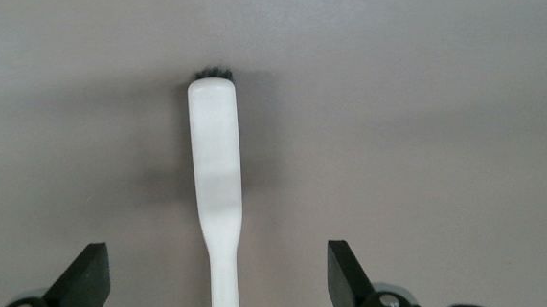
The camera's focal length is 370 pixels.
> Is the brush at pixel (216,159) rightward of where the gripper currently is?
no
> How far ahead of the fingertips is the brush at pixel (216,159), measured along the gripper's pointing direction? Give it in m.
Estimated 0.149 m.
